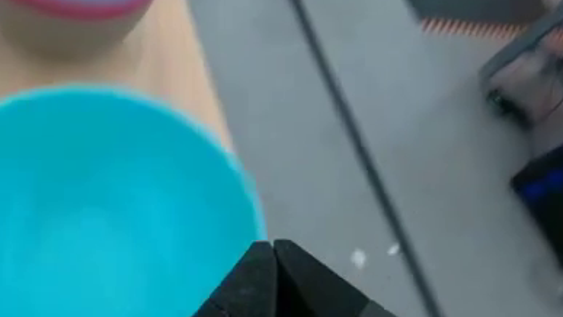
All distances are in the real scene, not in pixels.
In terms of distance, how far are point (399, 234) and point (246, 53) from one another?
94.2 centimetres

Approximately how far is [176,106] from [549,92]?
8.995 ft

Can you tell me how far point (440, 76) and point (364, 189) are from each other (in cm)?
96.0

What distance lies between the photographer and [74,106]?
0.23 m

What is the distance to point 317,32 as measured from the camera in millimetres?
2260

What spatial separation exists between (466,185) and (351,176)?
0.60m

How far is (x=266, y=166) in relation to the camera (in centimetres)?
171.7

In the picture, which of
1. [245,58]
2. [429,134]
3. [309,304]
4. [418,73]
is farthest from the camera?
[418,73]

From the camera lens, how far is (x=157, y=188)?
0.26 metres

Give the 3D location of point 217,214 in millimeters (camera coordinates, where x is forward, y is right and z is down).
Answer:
(245, -34, 30)

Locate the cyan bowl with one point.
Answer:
[77, 242]

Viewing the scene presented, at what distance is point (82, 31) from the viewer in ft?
1.07

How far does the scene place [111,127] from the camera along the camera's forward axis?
9.59 inches

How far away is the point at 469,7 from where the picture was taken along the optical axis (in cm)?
302.8

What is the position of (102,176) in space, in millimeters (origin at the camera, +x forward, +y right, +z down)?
(252, -100, 10)

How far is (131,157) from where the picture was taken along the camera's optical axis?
254 millimetres

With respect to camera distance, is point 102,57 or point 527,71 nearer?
point 102,57

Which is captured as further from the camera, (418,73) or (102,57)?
(418,73)
